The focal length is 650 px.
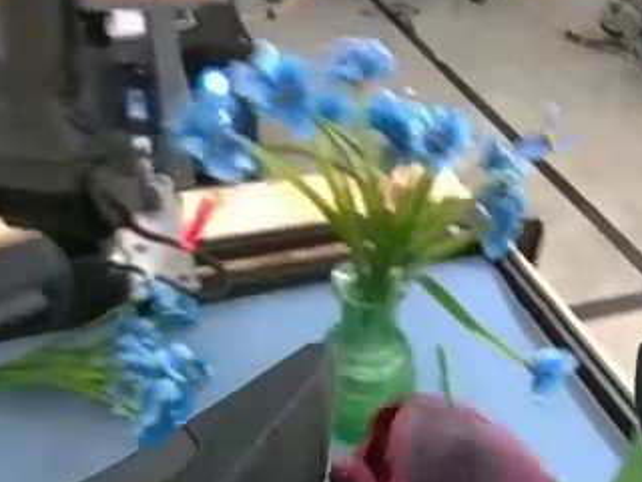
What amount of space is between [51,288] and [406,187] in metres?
0.164

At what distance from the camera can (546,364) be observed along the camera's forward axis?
29.0 centimetres

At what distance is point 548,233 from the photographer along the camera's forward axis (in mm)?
2200

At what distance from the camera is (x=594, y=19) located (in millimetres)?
4184

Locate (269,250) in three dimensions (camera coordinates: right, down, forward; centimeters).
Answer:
(-4.6, 0.9, 64.5)

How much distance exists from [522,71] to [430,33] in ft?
2.253

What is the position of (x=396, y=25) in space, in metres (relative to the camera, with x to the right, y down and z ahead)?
(0.467, -1.306, 3.978)

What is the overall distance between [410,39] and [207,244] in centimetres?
343.5

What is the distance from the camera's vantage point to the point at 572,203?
7.765ft

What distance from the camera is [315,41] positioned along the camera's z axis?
3.703 meters

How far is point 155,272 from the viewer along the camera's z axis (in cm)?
58.3

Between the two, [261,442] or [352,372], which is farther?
[352,372]

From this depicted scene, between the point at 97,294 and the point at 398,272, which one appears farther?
the point at 97,294

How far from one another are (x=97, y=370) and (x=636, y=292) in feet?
6.060

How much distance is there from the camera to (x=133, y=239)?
2.025 feet

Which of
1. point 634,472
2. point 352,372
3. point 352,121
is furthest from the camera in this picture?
point 352,372

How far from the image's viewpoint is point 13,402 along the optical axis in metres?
0.512

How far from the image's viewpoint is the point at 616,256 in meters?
2.086

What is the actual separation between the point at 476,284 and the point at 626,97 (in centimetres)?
308.7

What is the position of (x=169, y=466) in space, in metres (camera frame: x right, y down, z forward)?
(-0.015, 0.023, 0.068)

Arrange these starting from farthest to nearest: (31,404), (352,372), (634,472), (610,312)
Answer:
(610,312) > (31,404) > (352,372) > (634,472)

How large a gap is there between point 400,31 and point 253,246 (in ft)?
11.476

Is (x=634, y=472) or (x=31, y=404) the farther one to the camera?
(x=31, y=404)
